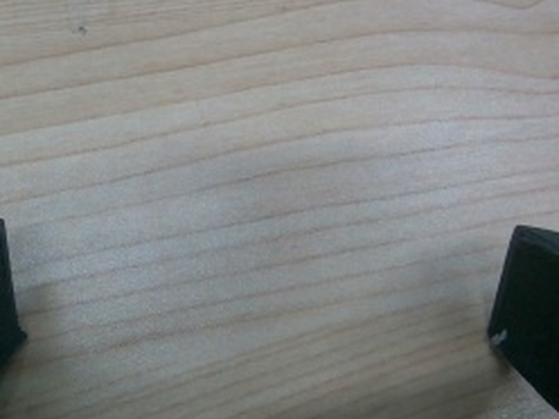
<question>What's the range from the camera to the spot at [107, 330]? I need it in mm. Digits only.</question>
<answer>107</answer>
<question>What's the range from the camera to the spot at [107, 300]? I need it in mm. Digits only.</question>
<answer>110</answer>
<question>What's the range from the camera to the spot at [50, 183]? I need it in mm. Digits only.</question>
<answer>120</answer>
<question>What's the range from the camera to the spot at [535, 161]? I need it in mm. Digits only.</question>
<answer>148</answer>
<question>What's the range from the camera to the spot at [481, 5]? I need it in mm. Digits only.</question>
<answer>173</answer>
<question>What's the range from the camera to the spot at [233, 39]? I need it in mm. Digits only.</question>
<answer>150</answer>
